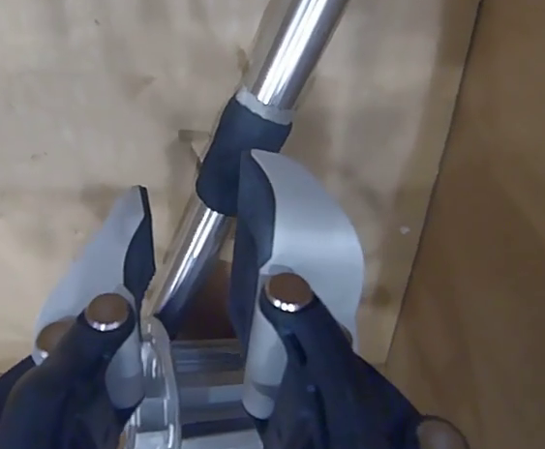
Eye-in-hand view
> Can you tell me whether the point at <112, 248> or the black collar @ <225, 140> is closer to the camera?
point at <112, 248>
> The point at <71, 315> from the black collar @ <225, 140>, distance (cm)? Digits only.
8.0
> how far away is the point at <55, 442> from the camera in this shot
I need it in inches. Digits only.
2.6
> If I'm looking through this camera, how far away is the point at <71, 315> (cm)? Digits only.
9.1
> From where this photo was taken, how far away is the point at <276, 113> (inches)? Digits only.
5.9
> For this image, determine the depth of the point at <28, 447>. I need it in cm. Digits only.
6.2
